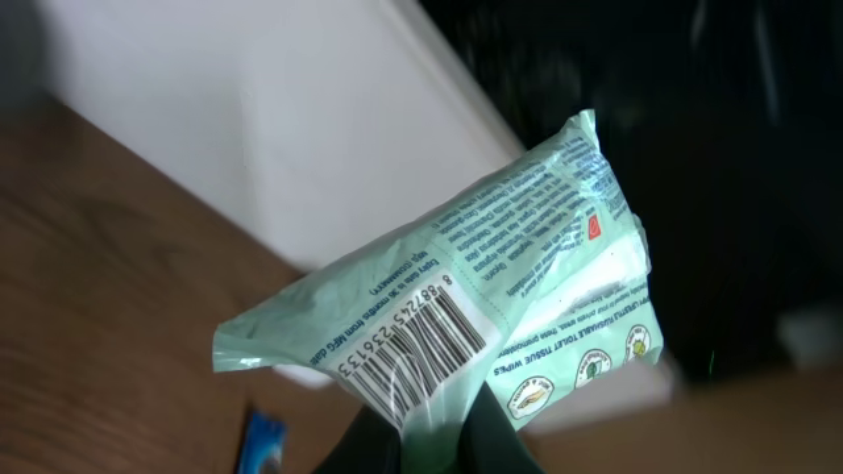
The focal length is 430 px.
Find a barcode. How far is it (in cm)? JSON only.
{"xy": [431, 342], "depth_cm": 7.3}
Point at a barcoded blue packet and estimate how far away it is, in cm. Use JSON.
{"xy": [493, 295], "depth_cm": 7.8}
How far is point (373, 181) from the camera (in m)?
0.542
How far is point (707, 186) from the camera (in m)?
0.643
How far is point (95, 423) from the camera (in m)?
0.389
